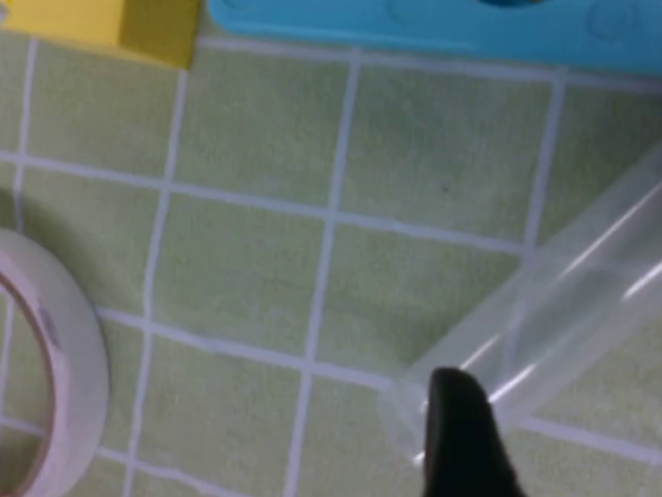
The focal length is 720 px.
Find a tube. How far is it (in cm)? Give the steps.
Location: (561, 307)
Edge pixels: (521, 266), (601, 356)
Span in pixels = √((601 − 521)² + (356 − 266)²) = 120 px
Real span ≈ 2.6 cm
Depth = focal length × real span / span in pixels = 720 × 2.6 / 120 = 15.6 cm
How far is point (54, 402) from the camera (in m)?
0.19
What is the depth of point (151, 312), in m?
0.20
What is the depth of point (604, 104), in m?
0.16
